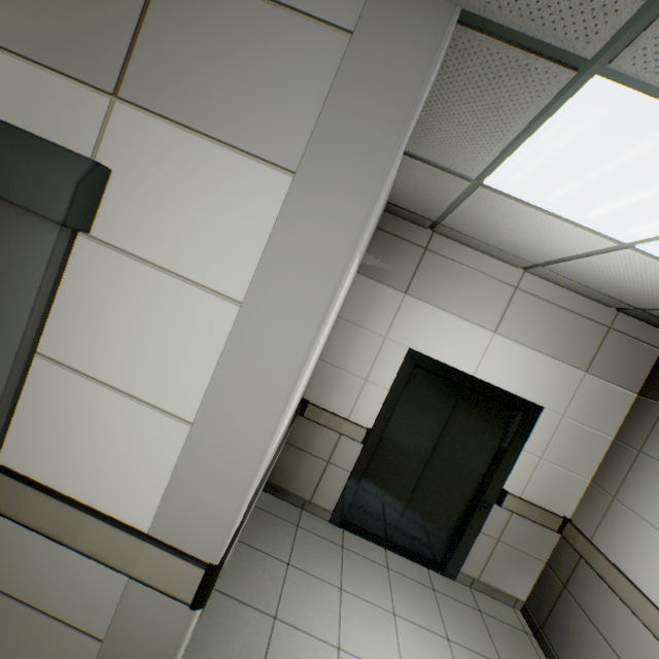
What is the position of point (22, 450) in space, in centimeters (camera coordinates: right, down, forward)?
(-122, 48, 131)

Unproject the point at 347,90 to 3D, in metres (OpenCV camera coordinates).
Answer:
(0.06, -0.81, 1.11)

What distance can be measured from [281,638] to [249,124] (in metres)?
3.04

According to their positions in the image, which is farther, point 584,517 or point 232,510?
point 584,517

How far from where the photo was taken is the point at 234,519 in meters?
1.25

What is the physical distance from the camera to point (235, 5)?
1141 mm

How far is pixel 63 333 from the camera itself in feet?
4.16

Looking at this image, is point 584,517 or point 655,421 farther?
point 584,517

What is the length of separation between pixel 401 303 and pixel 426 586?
287 centimetres

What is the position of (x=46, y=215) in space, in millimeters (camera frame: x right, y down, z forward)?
(-950, -382, 1107)

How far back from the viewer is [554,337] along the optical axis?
336cm

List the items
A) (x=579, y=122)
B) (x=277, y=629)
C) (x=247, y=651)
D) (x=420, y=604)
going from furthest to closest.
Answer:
(x=420, y=604), (x=277, y=629), (x=247, y=651), (x=579, y=122)

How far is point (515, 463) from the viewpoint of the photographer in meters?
3.48

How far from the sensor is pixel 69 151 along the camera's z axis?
3.71ft

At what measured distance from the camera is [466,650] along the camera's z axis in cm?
279

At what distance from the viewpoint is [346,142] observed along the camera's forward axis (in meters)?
1.12

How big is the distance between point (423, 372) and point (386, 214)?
5.62 feet

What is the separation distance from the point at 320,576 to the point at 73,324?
2870mm

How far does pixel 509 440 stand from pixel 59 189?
4.00m

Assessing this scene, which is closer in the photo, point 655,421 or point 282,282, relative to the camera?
point 282,282

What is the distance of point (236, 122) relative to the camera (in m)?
1.17

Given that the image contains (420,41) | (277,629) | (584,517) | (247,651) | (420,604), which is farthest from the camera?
(584,517)

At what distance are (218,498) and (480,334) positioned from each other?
2.99 metres
